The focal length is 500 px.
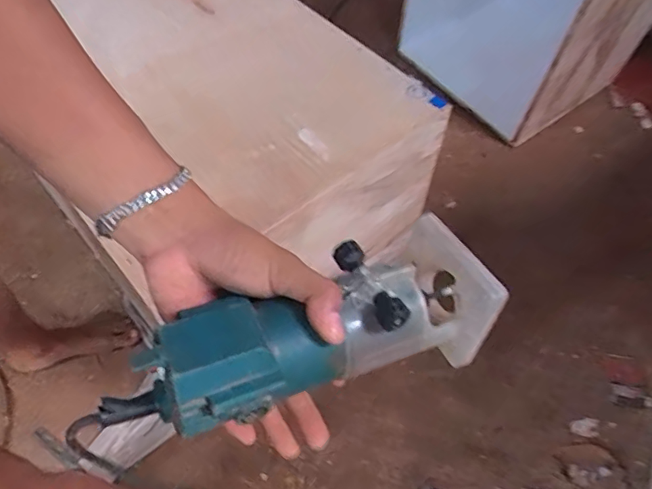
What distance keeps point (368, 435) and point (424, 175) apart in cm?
55.4

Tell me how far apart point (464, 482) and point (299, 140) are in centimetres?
75.5

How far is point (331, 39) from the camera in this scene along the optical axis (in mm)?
861

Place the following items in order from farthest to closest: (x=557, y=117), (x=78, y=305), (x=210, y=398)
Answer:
(x=557, y=117), (x=78, y=305), (x=210, y=398)

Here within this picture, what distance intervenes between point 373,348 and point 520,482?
88.0 cm

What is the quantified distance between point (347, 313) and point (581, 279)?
1.113m

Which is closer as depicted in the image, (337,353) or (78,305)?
(337,353)

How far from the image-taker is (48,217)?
1371mm

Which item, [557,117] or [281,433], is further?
[557,117]

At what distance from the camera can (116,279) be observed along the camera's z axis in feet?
4.101

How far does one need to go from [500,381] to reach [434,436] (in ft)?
0.662

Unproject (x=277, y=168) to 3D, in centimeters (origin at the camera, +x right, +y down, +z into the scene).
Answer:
(-7.2, -11.3, 74.8)

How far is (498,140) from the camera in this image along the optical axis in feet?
5.123

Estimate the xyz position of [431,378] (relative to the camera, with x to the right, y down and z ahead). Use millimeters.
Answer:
(236, 301, 1128)

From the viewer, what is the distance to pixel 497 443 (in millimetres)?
1057

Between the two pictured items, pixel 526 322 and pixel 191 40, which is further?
pixel 526 322

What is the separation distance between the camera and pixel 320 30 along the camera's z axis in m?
0.892

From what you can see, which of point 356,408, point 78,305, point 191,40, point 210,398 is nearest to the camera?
point 210,398

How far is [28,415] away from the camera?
105.8 cm

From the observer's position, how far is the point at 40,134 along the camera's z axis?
28.2cm

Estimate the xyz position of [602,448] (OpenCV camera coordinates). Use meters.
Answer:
(0.555, 0.409, 1.008)

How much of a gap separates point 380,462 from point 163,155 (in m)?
0.906

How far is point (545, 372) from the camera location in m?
1.134
